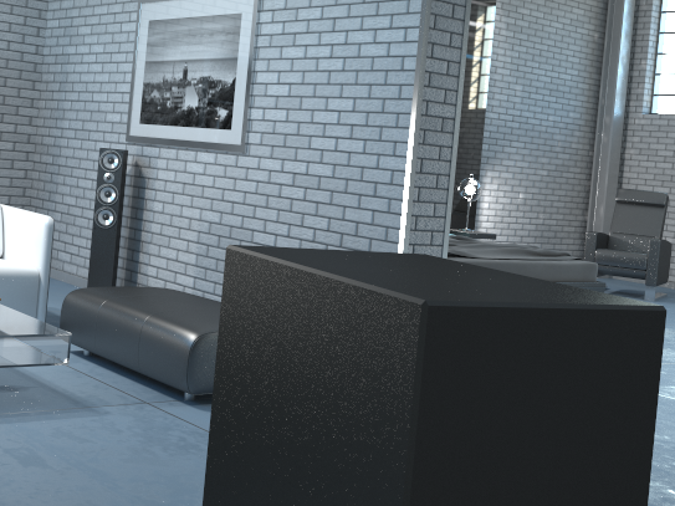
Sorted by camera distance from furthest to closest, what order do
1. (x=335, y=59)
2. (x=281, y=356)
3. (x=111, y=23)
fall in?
(x=111, y=23)
(x=335, y=59)
(x=281, y=356)

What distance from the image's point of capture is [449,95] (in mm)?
5527

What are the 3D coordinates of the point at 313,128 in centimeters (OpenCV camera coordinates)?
(-13, -68, 604)

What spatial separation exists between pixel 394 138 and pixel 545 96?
24.8 feet

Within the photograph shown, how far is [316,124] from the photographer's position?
602cm

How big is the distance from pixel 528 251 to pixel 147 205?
12.0 ft

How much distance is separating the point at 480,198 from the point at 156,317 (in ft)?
25.0

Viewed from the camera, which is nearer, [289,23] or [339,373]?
[339,373]

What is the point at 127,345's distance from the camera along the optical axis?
513 cm

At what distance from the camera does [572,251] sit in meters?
13.3

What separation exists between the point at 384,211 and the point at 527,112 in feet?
24.1

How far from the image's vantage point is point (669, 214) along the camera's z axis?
12728 millimetres

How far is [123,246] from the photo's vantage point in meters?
7.70

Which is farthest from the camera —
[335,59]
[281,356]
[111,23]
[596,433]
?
[111,23]

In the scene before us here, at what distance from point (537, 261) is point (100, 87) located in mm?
3859

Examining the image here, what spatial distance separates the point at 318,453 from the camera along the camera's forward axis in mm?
605

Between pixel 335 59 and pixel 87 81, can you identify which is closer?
pixel 335 59

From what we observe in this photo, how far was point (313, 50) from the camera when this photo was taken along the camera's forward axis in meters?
6.06

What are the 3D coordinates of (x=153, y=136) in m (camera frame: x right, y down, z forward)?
(-1.24, -0.79, 7.39)

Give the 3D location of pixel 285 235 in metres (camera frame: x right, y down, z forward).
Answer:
(-0.29, -0.10, 6.23)

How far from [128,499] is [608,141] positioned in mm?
10621

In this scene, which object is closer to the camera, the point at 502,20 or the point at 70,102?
the point at 70,102

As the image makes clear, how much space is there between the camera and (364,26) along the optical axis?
5.72 meters
